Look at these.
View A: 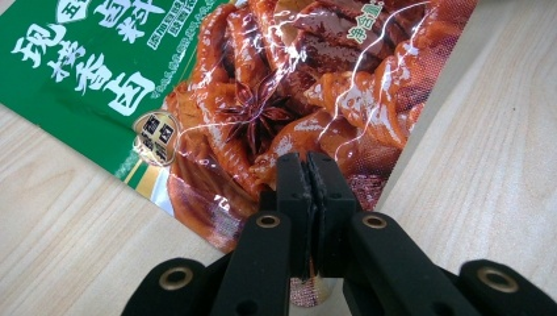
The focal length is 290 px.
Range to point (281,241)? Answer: 6.1 cm
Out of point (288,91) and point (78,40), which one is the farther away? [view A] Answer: Point (78,40)
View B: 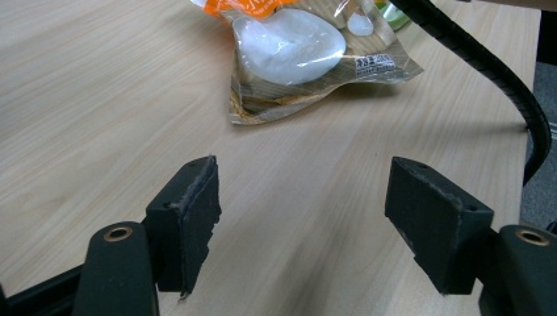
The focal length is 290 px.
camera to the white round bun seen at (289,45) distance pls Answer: 21.6 cm
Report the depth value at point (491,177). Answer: 18.1 cm
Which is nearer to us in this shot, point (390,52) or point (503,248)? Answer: Point (503,248)
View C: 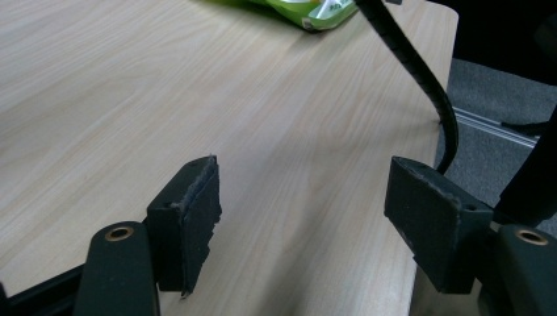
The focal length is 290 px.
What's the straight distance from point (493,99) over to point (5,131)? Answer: 161.6 cm
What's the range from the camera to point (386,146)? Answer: 21.1 cm
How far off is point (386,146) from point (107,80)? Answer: 22.9 cm
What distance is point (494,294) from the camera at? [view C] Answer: 6.3 cm
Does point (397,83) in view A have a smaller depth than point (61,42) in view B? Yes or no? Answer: Yes
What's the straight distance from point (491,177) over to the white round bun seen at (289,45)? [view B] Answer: 16.5 cm
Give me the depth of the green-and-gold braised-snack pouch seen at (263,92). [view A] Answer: 11.9 cm
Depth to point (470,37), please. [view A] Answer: 14.2 cm
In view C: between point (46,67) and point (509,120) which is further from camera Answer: Point (509,120)
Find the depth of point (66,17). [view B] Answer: 31.8 cm
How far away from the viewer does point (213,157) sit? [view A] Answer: 11.9 cm
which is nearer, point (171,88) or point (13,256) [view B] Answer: Point (13,256)
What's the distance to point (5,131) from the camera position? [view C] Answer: 19.5 cm
